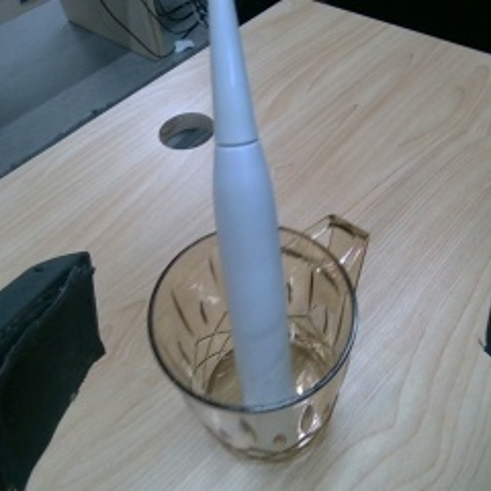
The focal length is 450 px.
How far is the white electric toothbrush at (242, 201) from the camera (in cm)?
16.6
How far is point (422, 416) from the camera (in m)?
0.228
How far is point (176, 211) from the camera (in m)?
0.330
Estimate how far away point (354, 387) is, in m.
0.241
